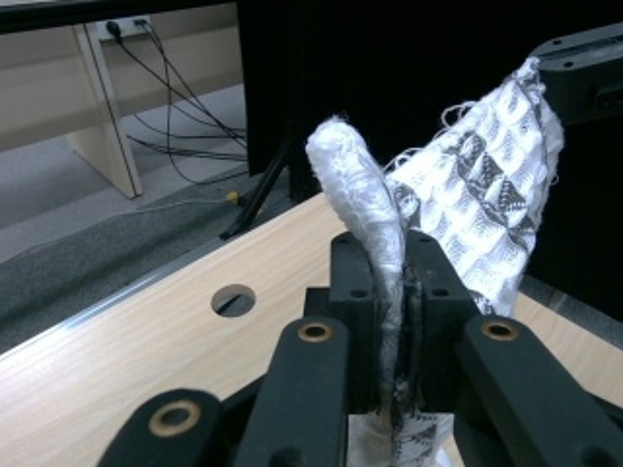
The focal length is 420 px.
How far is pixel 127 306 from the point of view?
0.481 metres

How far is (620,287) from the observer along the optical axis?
71.8 centimetres

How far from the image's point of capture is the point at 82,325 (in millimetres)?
461

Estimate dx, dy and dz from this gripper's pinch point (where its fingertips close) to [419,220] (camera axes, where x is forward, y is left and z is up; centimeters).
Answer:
(0.3, -1.1, 1.1)

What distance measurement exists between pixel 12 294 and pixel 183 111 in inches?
50.61

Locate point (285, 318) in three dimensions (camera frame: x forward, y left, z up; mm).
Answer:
(467, 28, -93)

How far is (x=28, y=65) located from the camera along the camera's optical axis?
1.308 metres

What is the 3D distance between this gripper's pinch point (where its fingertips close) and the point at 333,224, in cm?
48.0

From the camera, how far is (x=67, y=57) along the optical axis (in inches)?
53.89

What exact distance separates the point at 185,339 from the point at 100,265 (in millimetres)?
1153

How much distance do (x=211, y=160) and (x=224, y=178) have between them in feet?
0.532

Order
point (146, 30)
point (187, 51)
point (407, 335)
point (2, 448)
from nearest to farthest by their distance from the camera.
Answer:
point (407, 335), point (2, 448), point (146, 30), point (187, 51)

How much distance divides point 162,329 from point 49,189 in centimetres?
162.2

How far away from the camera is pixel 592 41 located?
135mm

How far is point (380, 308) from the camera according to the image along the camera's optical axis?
8.6cm

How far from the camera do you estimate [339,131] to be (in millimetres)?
103

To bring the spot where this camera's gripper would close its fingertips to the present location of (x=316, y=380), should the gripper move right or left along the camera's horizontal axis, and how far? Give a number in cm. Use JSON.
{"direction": "left", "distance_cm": 1.8}

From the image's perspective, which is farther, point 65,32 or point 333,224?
point 65,32

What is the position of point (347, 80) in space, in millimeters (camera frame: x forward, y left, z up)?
(1199, -105, 436)

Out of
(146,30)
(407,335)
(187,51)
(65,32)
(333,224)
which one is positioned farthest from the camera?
(187,51)

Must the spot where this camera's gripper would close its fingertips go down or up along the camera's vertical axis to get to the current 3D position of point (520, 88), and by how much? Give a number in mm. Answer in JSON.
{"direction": "up", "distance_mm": 59}

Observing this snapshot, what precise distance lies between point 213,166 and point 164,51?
1.640 ft

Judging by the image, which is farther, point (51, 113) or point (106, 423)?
point (51, 113)

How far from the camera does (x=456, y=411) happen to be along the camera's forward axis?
0.076 meters

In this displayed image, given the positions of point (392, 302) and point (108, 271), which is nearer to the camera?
point (392, 302)

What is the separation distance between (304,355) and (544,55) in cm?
13.9

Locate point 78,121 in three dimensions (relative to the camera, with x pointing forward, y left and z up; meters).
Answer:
(1.477, 0.774, 0.375)
